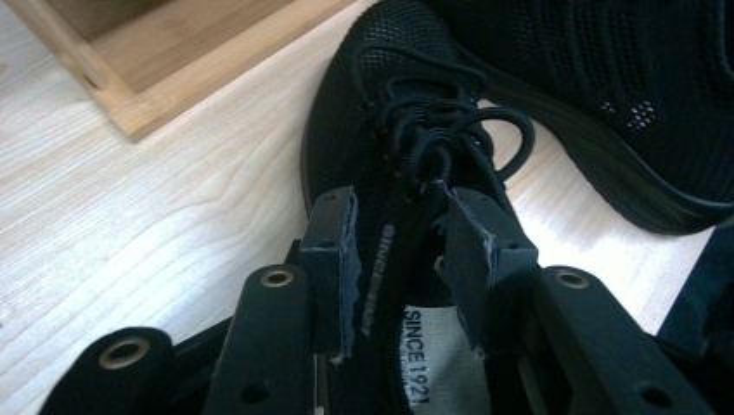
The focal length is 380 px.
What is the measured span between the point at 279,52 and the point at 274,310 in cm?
24.0

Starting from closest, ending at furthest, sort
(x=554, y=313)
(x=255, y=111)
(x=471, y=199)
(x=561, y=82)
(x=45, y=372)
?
1. (x=554, y=313)
2. (x=471, y=199)
3. (x=45, y=372)
4. (x=561, y=82)
5. (x=255, y=111)

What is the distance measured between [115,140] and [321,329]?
21.1 centimetres

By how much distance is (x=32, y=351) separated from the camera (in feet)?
0.59

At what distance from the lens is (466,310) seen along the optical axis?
0.09 m

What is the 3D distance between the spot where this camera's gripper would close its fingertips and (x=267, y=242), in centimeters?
12.2

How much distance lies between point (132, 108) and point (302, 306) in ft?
0.71

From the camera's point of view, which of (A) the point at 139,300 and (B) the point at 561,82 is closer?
(A) the point at 139,300

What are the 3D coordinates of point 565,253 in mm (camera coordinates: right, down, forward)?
(125, 29, 232)

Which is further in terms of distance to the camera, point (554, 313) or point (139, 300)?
point (139, 300)

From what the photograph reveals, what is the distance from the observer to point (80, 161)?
217 millimetres

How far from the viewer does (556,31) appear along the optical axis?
0.693ft

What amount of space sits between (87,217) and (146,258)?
1.66 inches

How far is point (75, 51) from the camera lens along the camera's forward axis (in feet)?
0.75

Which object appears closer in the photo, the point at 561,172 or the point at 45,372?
the point at 45,372

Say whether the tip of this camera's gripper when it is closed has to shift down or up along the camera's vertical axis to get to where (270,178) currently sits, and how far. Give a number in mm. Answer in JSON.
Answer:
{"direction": "up", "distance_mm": 24}

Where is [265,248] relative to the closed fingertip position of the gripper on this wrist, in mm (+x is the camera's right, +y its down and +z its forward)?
(-67, 17, 100)

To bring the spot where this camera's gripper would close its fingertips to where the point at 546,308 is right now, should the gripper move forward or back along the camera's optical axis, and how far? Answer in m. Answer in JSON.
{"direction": "back", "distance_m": 0.045}

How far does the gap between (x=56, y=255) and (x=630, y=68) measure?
32.0 centimetres

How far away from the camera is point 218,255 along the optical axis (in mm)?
208

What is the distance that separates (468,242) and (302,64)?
0.708 ft

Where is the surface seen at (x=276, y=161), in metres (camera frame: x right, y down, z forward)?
(-0.055, -0.028, 0.233)

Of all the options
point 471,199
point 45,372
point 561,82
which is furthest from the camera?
point 561,82

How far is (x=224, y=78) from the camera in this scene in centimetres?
24.3

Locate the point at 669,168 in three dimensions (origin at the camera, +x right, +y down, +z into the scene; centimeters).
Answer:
(17.2, -2.2, 21.0)

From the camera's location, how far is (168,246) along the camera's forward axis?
20.6cm

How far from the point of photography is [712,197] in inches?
8.10
